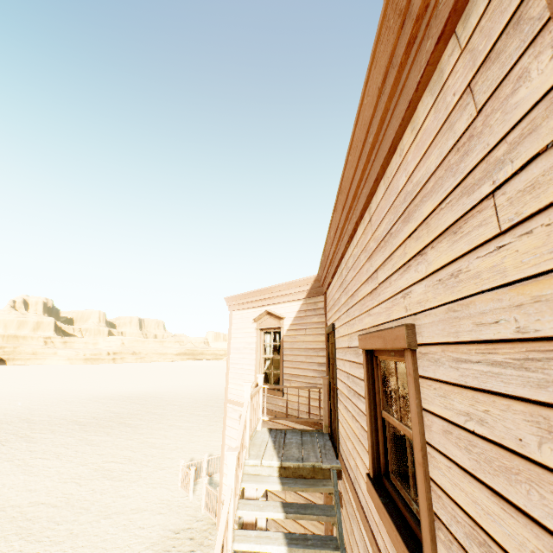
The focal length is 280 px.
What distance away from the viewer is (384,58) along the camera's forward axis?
163 centimetres

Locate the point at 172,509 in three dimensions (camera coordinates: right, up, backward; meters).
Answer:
(-3.52, -7.88, -9.36)

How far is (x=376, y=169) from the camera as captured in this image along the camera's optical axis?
6.98 ft

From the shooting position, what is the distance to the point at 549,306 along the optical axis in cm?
73

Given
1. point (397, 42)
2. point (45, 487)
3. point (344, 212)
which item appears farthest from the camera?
point (45, 487)

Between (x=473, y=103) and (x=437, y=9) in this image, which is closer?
(x=473, y=103)

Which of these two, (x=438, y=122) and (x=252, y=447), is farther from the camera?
(x=252, y=447)

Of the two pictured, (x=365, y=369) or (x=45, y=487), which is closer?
(x=365, y=369)

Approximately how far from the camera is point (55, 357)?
7994 centimetres

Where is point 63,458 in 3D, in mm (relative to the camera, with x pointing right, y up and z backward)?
(-10351, -8839, -13438)

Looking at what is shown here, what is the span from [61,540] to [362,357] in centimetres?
1075

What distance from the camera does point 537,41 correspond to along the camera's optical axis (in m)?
0.76

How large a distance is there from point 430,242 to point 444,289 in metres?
0.26

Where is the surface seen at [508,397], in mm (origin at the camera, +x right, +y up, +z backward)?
(730, -379, -870)

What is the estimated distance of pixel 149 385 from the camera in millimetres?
39188

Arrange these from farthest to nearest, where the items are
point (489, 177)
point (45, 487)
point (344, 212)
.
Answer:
point (45, 487) > point (344, 212) > point (489, 177)

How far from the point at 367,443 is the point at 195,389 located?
38.4 metres

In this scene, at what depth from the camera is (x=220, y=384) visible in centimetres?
4247

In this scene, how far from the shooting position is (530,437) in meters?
0.79

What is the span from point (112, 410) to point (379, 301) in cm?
2826

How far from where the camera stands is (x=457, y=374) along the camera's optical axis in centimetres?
115

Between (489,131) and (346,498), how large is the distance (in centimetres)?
460

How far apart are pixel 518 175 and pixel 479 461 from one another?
3.26 feet
